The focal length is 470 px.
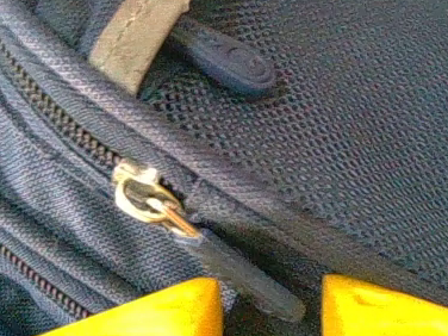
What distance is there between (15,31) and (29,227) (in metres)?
0.040

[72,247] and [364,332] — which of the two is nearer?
[364,332]

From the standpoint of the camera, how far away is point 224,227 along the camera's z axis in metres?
0.090

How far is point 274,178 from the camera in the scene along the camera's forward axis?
9.4 cm

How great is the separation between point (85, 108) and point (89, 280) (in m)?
0.037

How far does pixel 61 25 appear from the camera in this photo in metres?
0.090

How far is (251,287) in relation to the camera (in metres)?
0.095

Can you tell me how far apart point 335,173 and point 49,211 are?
60 millimetres

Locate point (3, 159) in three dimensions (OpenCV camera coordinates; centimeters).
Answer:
(-4.5, -0.2, 9.9)

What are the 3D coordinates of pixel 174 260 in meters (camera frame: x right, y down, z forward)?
(-0.010, 0.019, 0.099)

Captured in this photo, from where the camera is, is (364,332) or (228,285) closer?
(364,332)

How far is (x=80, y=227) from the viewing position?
9.9cm

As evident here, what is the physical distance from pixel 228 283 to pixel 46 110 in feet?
0.159

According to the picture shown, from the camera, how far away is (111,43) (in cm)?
9.0

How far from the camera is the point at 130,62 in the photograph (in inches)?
3.53

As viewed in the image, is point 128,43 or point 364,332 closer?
point 364,332

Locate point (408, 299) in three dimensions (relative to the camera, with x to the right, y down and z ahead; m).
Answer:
(0.030, 0.022, 0.077)

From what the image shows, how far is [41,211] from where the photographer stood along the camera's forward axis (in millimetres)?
100

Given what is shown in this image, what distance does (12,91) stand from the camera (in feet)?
0.301

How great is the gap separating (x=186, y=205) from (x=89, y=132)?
2.2 centimetres

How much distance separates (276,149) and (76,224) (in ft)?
0.142
